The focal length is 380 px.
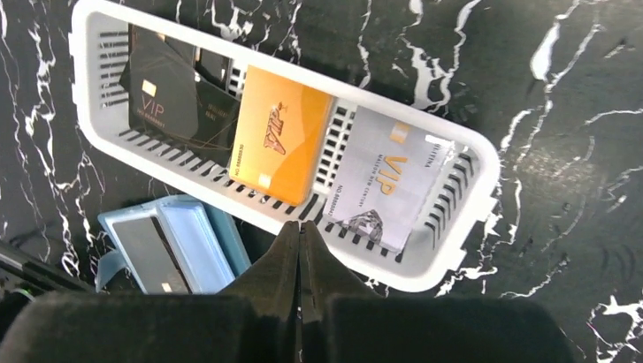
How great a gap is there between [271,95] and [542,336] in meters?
0.216

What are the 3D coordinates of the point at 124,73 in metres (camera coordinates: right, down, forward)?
(-0.143, -0.078, 0.269)

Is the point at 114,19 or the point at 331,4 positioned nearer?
the point at 331,4

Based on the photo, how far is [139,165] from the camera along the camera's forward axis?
26.9 cm

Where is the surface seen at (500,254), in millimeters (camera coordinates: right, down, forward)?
(113, 47, 248)

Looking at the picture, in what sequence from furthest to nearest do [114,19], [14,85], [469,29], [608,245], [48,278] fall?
[48,278]
[14,85]
[114,19]
[608,245]
[469,29]

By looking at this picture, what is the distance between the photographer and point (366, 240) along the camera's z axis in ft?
0.830

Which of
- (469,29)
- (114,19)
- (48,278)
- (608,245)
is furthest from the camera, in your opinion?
(48,278)

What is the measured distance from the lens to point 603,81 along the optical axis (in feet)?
0.634

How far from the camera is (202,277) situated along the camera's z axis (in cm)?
33.1

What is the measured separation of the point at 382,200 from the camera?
23.7 centimetres

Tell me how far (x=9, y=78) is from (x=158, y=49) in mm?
202

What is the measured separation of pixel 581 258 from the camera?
232 millimetres

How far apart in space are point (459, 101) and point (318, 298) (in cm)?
17.6

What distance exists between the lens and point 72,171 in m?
0.363

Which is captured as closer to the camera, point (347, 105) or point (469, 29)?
point (469, 29)

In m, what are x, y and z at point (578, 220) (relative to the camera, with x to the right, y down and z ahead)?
(0.147, 0.022, 0.224)

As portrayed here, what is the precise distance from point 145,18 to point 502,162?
22.4 centimetres

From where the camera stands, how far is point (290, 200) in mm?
261

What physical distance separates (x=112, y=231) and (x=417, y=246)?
0.274 metres

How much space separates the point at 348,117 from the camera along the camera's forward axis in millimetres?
241

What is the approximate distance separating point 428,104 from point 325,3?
0.275ft

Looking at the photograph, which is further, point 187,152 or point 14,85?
point 14,85
